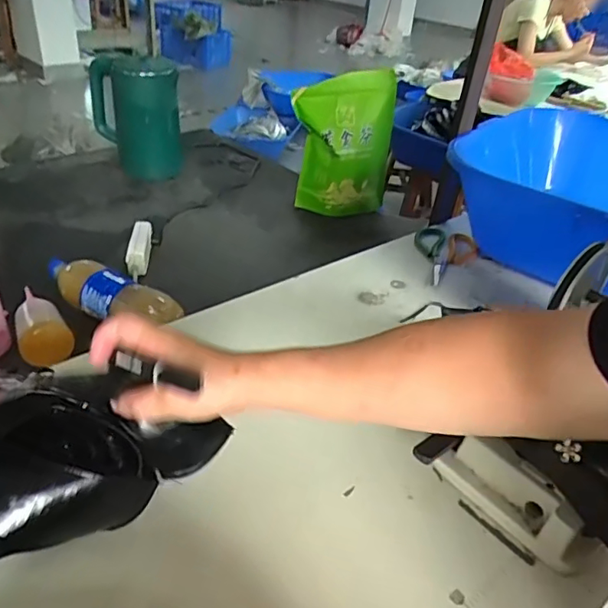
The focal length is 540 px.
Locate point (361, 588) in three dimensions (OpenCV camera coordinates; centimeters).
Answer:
(4.7, 23.6, 44.5)

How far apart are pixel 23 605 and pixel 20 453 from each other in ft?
0.379

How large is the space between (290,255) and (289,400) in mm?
635

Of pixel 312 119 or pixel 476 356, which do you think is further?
pixel 312 119

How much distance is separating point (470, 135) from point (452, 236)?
0.549 feet

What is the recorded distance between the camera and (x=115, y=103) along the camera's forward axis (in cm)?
112.0

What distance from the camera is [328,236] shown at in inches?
41.32

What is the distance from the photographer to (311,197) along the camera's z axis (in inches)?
42.56

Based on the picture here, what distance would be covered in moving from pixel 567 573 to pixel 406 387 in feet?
0.816

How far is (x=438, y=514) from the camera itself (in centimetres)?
50.0

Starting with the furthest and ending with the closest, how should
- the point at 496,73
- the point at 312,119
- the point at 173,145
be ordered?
1. the point at 496,73
2. the point at 173,145
3. the point at 312,119

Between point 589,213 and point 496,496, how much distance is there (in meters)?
0.398

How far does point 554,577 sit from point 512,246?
535 mm

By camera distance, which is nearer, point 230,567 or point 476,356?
point 476,356

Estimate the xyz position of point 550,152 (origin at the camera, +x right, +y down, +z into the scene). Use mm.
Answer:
(473, -290, 1030)

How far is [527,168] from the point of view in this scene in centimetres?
103.1

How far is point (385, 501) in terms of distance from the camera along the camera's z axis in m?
0.506

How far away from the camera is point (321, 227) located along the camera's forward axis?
1.086 metres

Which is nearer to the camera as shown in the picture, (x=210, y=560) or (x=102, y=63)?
(x=210, y=560)

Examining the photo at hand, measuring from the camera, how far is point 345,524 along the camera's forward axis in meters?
0.486

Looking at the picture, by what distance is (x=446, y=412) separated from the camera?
0.369 meters

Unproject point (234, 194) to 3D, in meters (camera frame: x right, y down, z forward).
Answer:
(-0.145, -0.228, 1.122)

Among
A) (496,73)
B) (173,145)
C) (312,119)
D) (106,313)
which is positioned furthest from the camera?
(496,73)
